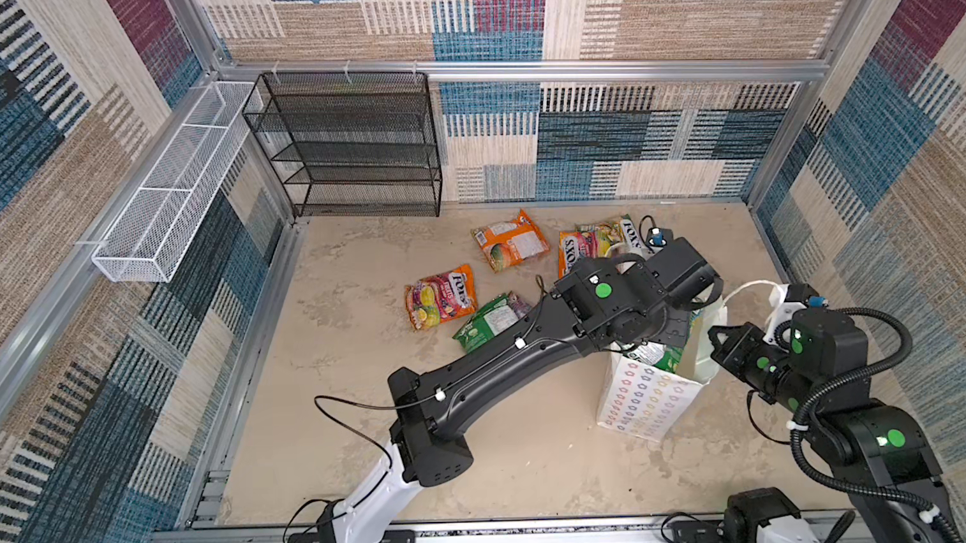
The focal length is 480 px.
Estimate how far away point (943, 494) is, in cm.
43.6
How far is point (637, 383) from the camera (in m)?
0.707
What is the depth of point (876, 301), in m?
0.878
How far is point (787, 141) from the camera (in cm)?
113.1
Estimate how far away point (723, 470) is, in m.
0.834
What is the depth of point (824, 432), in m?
0.473
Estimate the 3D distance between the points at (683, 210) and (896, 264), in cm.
47.8
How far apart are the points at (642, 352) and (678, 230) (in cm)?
59.1
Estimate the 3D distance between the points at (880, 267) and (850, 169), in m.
0.199
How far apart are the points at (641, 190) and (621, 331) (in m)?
0.875
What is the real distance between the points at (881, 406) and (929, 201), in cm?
46.7
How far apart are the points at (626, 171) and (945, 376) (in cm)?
72.8
